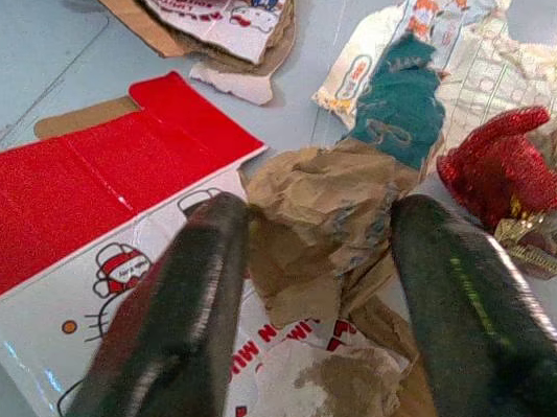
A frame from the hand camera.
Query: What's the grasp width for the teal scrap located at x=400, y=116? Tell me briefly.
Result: Looks like 2 centimetres.
